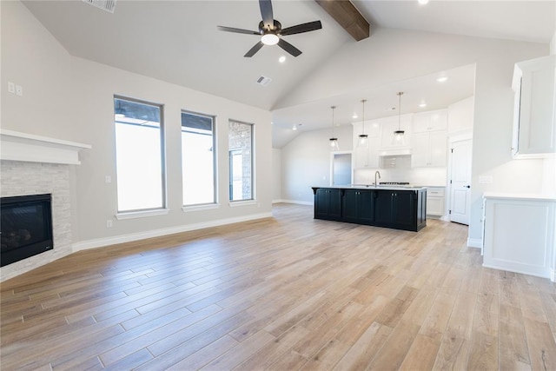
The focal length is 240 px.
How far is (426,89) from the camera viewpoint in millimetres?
5211

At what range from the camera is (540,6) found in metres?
2.92

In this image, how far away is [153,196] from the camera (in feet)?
16.2

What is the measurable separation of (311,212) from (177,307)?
20.5 feet

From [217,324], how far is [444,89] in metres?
6.15

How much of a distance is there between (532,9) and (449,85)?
2.09 metres

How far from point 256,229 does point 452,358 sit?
165 inches

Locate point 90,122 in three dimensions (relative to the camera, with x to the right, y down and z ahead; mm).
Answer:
(-3107, -1052, 4020)

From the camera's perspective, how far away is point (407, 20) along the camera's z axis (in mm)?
4312

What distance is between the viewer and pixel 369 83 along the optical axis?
516 centimetres

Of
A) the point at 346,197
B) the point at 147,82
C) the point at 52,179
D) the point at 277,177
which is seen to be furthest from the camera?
the point at 277,177

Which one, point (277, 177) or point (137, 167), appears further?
point (277, 177)

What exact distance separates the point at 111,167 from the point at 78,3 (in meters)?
2.36

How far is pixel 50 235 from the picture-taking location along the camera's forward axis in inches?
137

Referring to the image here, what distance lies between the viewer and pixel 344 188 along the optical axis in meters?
6.26

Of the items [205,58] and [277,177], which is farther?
[277,177]

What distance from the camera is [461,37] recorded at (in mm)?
4133

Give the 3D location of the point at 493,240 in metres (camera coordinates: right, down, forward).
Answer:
(2.84, 0.72, 3.19)

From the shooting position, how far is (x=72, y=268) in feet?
10.5

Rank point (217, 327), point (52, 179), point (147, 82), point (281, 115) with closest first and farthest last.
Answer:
point (217, 327)
point (52, 179)
point (147, 82)
point (281, 115)

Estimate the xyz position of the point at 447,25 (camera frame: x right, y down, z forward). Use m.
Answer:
(2.80, -2.64, 3.99)

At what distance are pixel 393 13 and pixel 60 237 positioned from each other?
652 centimetres

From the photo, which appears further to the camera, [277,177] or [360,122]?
[277,177]
